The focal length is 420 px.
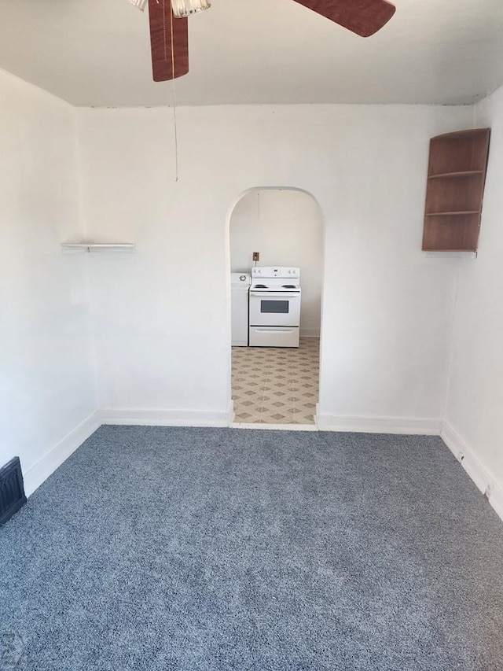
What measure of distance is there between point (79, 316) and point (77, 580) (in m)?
1.83

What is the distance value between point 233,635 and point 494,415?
1854 millimetres

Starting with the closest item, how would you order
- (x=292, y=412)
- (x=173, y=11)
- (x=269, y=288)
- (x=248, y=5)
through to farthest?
(x=173, y=11)
(x=248, y=5)
(x=292, y=412)
(x=269, y=288)

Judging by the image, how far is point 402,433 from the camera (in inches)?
129

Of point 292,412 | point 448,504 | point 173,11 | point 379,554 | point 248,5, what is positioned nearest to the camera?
point 173,11

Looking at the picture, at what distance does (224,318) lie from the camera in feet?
10.7

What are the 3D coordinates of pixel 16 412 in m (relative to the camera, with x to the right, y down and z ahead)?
(-1.36, 0.44, 2.42)

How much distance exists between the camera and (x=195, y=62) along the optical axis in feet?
7.04

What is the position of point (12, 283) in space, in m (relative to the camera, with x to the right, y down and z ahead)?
(-1.34, -0.29, 2.36)

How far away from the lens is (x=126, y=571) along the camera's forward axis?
1.93m

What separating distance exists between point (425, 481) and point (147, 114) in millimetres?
3107

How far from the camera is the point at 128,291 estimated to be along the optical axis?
325cm

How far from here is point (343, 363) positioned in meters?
3.24

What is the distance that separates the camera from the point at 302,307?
20.1ft

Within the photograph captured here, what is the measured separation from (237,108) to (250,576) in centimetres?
287

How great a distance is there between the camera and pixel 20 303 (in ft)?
7.93

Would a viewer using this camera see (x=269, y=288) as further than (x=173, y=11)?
Yes

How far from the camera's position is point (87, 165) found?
3.08 m

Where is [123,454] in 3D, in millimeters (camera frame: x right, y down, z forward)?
(-907, 842, 2973)

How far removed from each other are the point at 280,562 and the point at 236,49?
2.44m

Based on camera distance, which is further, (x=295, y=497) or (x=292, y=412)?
(x=292, y=412)

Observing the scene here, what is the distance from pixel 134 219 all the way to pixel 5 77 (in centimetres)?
112

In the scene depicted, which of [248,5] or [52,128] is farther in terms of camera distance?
[52,128]
